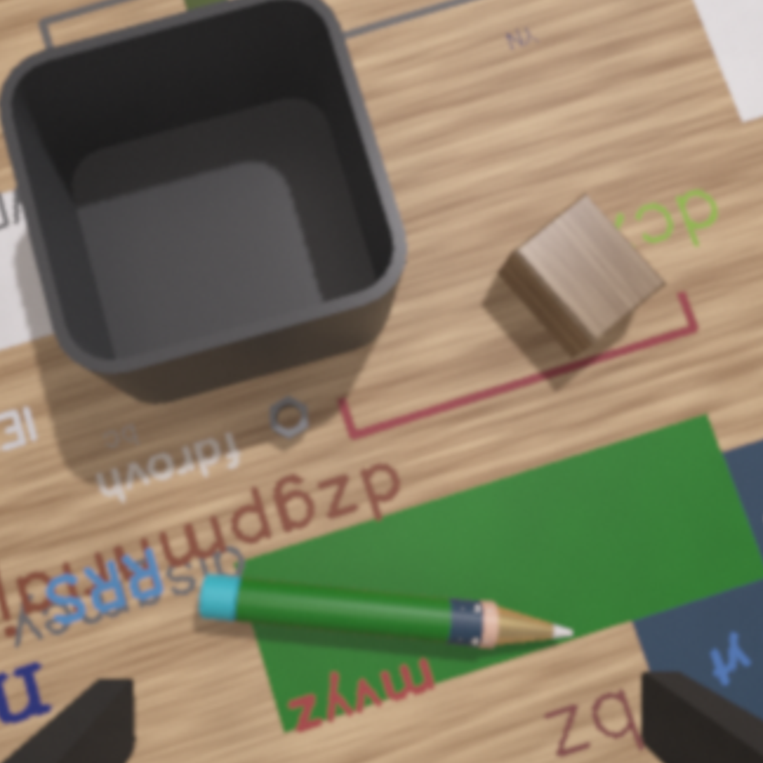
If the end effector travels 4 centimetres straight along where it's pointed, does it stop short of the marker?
Yes

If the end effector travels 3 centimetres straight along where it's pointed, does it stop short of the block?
Yes

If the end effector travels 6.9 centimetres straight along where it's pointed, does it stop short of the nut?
Yes

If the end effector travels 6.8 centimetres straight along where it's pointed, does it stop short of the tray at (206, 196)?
Yes

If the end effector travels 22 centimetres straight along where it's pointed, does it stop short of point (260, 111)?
No

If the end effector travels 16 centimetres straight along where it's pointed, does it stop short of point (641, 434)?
No

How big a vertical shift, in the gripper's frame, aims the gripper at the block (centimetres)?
Up by 10.9 centimetres

